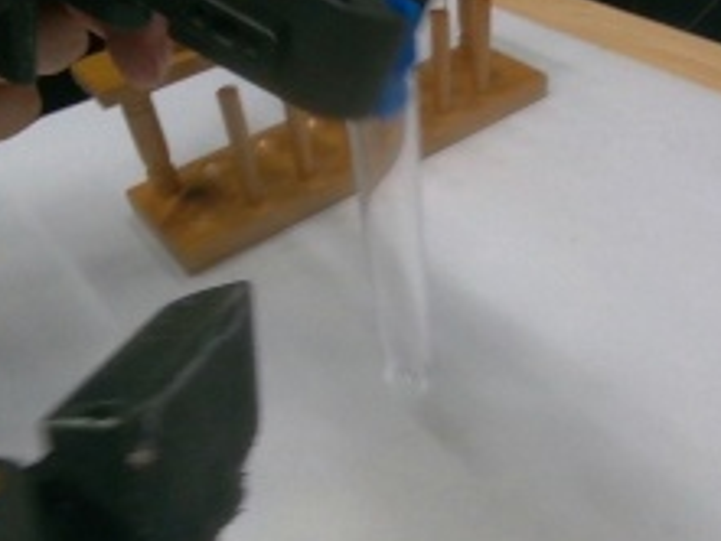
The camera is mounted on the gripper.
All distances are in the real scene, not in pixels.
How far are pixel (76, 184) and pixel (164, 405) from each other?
37.8 cm.

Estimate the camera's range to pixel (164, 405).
7.0 cm.

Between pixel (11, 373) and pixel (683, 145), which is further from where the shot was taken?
Pixel (683, 145).

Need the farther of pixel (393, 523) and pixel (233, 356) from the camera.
Pixel (393, 523).

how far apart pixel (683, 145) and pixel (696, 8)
124.2 cm.

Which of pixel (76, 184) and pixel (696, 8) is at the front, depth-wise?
Pixel (76, 184).

